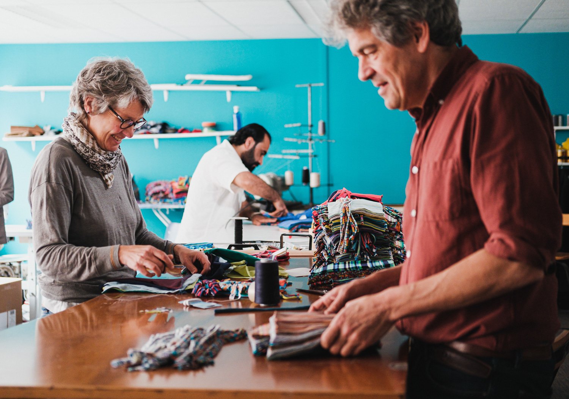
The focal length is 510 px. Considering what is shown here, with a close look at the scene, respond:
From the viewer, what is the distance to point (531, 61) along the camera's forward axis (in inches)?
238

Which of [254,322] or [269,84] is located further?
[269,84]

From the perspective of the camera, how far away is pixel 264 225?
4.58m

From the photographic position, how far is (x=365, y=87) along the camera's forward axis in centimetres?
629

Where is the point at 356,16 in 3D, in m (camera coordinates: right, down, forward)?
(0.16, -0.41, 1.14)

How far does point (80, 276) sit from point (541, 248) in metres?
1.40

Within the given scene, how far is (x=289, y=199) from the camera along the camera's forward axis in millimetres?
6402

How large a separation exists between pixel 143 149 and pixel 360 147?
2.74 metres

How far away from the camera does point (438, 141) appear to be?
3.59 ft

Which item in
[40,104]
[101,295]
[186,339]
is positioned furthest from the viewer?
[40,104]

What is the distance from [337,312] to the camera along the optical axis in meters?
1.33

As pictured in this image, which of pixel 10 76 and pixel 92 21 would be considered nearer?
pixel 92 21

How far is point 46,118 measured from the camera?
21.7 ft

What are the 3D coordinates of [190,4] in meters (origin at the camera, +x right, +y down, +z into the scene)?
(-0.89, -1.86, 4.88)

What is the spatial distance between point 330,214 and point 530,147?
99 cm

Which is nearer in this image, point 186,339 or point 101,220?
point 186,339

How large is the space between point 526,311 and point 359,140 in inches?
212

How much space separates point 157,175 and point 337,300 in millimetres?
5512

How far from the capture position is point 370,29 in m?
1.14

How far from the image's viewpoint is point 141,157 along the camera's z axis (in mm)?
6535

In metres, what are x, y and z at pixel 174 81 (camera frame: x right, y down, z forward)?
(-1.39, -1.48, 6.46)

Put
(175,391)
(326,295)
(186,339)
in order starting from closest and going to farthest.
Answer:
(175,391), (186,339), (326,295)

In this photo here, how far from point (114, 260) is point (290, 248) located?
4.47 feet
